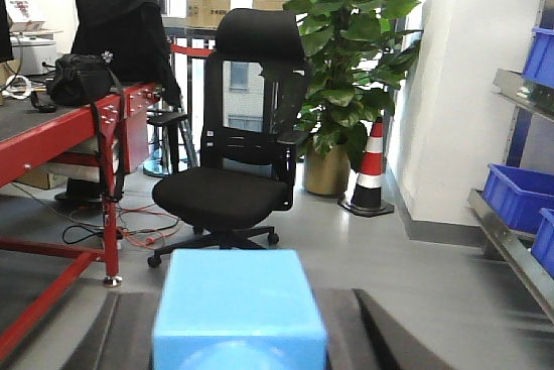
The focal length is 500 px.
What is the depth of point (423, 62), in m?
2.45
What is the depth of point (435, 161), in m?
2.27
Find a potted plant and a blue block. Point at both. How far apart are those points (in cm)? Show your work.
Potted plant: at (356, 56), depth ≈ 260.6 cm
Blue block: at (239, 316), depth ≈ 8.5 cm
Gap in the image plane ≈ 97.0 cm
Depth gap = 260.6 - 8.5 = 252.1 cm
Straight-line distance = √(gap in the image plane² + depth gap²) = √(97.0² + 252.1²) = 270.1 cm
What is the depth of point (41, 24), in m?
2.96
